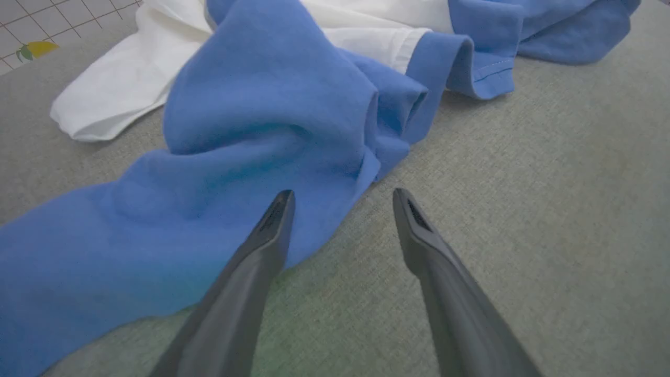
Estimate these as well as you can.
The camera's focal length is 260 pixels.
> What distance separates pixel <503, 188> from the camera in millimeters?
152 millimeters.
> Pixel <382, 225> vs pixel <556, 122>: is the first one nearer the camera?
Yep.
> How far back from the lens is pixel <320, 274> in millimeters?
119 millimeters.
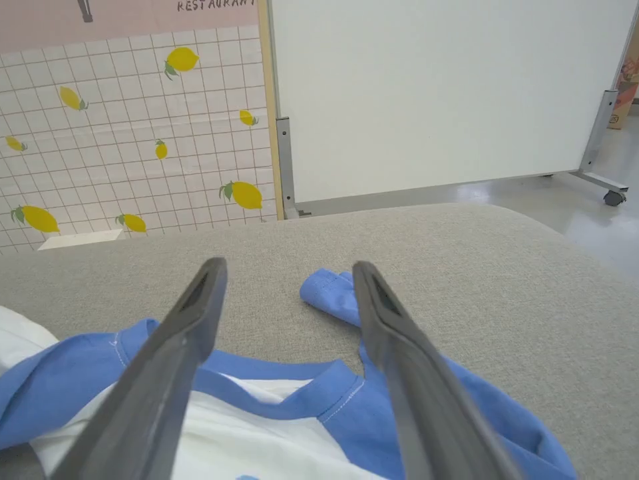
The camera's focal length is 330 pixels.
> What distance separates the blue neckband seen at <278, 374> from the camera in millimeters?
219 millimeters.
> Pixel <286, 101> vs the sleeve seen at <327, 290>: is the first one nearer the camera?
Nope.
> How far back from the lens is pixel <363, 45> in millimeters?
981 millimeters.
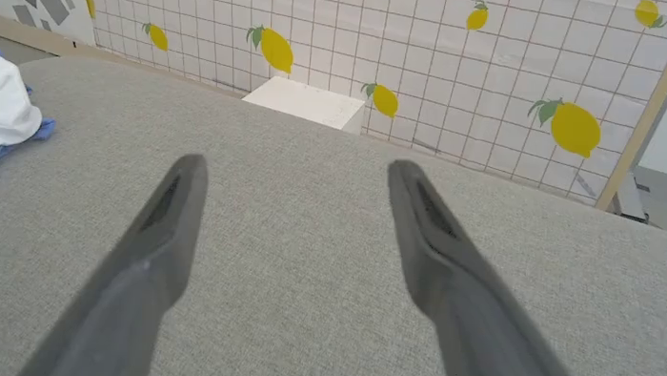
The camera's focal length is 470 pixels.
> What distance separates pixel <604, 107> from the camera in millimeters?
824 millimeters.
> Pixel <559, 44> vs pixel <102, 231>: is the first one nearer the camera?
Nope.
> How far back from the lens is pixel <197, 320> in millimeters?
262 millimeters.
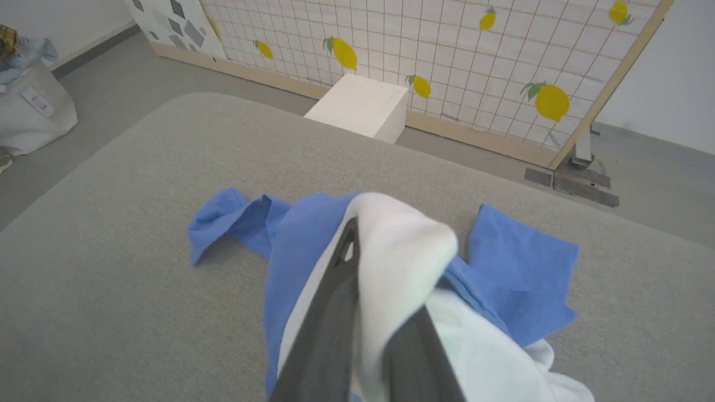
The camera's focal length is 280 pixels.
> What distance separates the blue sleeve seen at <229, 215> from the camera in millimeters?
276 millimeters.
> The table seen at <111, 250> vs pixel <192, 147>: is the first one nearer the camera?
Yep.
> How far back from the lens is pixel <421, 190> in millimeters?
331 millimeters.
